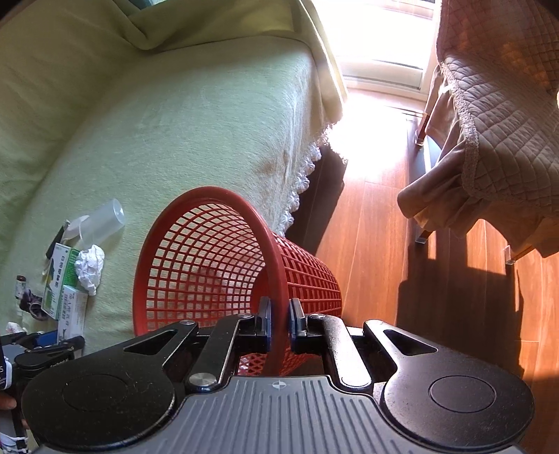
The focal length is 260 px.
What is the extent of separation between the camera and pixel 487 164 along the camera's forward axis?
0.299 meters

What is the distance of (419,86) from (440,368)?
119.4 cm

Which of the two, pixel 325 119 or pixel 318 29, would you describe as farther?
pixel 325 119

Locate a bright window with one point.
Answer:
[381, 45]

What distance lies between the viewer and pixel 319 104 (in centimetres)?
59.7

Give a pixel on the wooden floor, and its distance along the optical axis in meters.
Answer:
(377, 227), 0.726 meters

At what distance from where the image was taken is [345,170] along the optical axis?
0.805m

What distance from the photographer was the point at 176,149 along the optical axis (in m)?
0.394

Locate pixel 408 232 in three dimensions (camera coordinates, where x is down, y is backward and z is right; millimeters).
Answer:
(-32, -701, 385)

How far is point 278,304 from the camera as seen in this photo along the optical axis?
0.115m

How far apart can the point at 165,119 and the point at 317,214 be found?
1.641 feet

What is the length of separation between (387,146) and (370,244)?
0.381m

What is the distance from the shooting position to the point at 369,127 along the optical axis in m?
0.854

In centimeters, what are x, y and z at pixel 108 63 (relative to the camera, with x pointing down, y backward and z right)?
(-53.9, -51.7, -50.6)

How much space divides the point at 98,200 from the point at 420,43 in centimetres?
118.1

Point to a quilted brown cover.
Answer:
(496, 122)

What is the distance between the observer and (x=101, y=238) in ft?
1.078

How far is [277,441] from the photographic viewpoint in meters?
0.039

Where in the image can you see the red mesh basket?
[272, 244]

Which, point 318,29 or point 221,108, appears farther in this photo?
point 318,29

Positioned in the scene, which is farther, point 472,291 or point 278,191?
point 472,291
